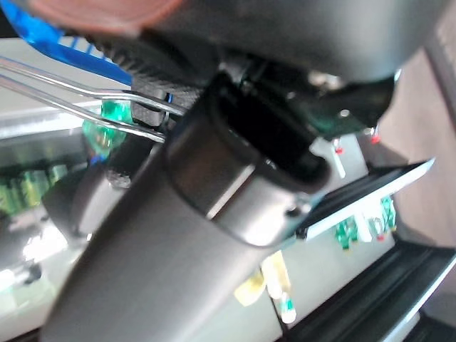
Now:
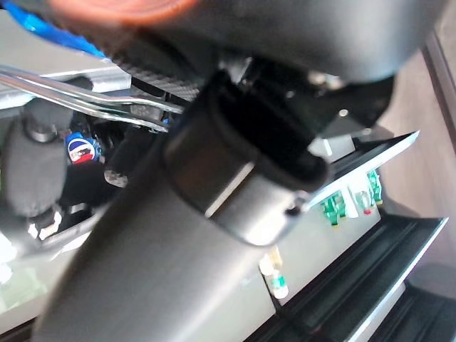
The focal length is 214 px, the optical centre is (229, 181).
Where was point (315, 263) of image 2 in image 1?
[326, 286]
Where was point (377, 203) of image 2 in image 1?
[391, 229]
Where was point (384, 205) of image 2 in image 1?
[398, 231]
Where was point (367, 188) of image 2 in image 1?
[380, 214]
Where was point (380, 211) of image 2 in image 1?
[394, 237]
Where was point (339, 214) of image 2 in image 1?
[351, 237]
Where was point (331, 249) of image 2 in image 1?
[343, 273]
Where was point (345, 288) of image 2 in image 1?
[355, 316]
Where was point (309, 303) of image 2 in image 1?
[318, 329]
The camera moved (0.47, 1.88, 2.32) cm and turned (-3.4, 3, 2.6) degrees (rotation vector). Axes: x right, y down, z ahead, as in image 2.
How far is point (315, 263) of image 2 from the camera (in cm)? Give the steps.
Same point in image 1: (326, 286)
Lens distortion: small
Without the rotation = (326, 286) rotated by (3.4, -3, -2.6) degrees = (315, 265)
Parallax in y = 265 - 263 = 2 px, too small to triangulate
Depth by eye ≈ 85.6 cm
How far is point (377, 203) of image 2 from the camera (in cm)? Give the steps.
Same point in image 1: (391, 229)
Lens distortion: small
Without the rotation = (391, 229) rotated by (3.4, -3, -2.6) degrees = (374, 208)
Parallax in y = 208 - 203 = 5 px, too small to triangulate
Depth by eye ≈ 91.8 cm
